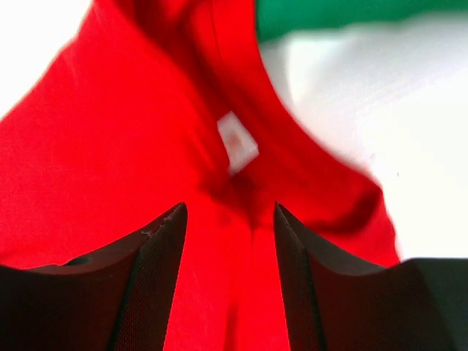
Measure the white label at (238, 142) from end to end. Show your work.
Physical size ≈ 3.1 cm
Edge pixels: (231, 112), (245, 166)
Size in the image = √((245 - 231)² + (166 - 112)²) = 56 px
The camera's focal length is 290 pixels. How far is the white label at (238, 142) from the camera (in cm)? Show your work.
Depth = focal length · physical size / size in the image = 290 · 3.1 / 56 = 16.1 cm
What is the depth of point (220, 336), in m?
0.214
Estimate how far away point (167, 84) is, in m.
0.150
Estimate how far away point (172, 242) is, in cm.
11.8
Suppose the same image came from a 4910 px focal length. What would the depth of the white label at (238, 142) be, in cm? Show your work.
Depth = focal length · physical size / size in the image = 4910 · 3.1 / 56 = 271.8 cm
